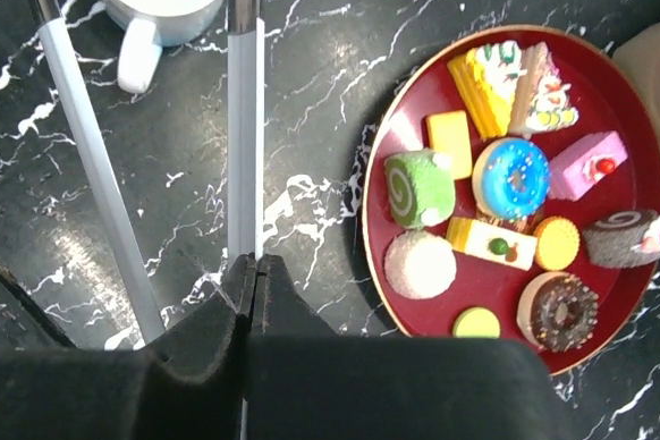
Which direction of camera yaw, left or right, would bring the sprinkled doughnut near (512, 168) closer to the middle of the image?
A) left B) right
B
Which vertical edge of the picture, right or left, is furthest from the sprinkled doughnut?
A) right B) left
B
